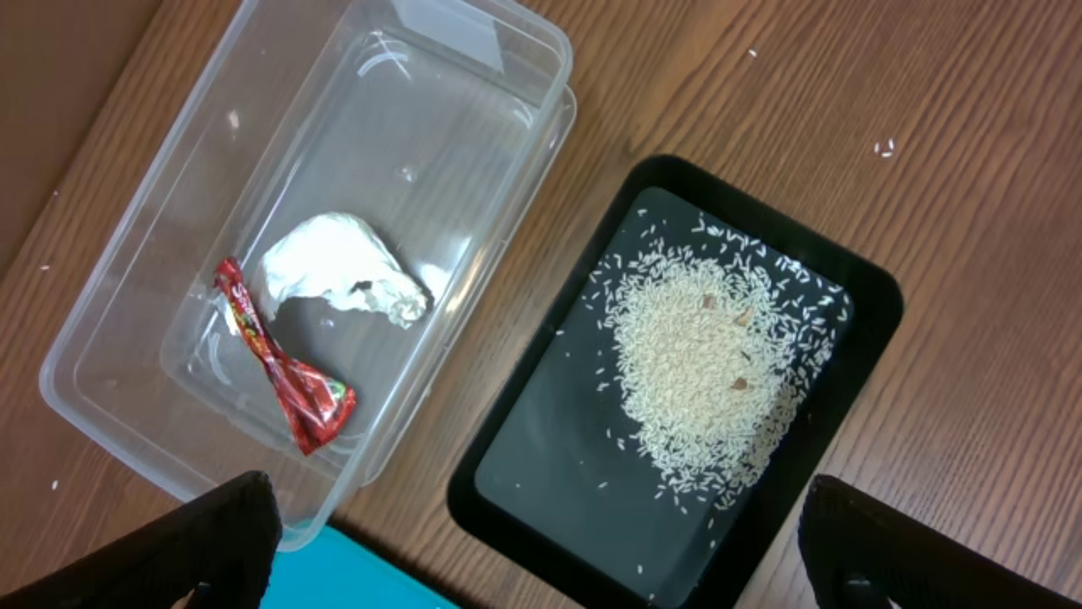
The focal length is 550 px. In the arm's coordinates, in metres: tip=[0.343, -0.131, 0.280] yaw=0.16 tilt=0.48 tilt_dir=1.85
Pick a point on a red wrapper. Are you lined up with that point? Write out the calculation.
Red wrapper: at (316, 398)
Spot straight below the gripper: (564, 372)
Offset right in the picture ≈ -0.168 m
Offset up in the picture ≈ -0.018 m
Picture right, in the arm's axes = (cos(yaw), sin(yaw)) = (cos(0.16), sin(0.16)) = (0.987, 0.159)
Picture up, in the arm's axes = (-sin(yaw), cos(yaw)) = (-0.159, 0.987)
Move = offset right × picture right + offset up × picture up = -0.168 × (0.987, 0.159) + (-0.018) × (-0.159, 0.987) = (-0.163, -0.044) m
Goal = tip + move = (0.343, -0.131) + (-0.163, -0.044) = (0.180, -0.175) m
Distance to move = √((-0.163)² + (-0.044)²) = 0.169 m
Lined up (within 0.02 m)? 0.169 ≥ 0.02, so no
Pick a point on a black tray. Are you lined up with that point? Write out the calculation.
Black tray: at (577, 526)
Spot straight below the gripper: (564, 372)
Offset right in the picture ≈ 0.010 m
Offset up in the picture ≈ -0.106 m
Picture right, in the arm's axes = (cos(yaw), sin(yaw)) = (cos(0.16), sin(0.16)) = (0.987, 0.159)
Picture up, in the arm's axes = (-sin(yaw), cos(yaw)) = (-0.159, 0.987)
Move = offset right × picture right + offset up × picture up = 0.010 × (0.987, 0.159) + (-0.106) × (-0.159, 0.987) = (0.027, -0.103) m
Goal = tip + move = (0.343, -0.131) + (0.027, -0.103) = (0.370, -0.234) m
Distance to move = √(0.027² + (-0.103)²) = 0.106 m
Lined up (within 0.02 m)? 0.106 ≥ 0.02, so no
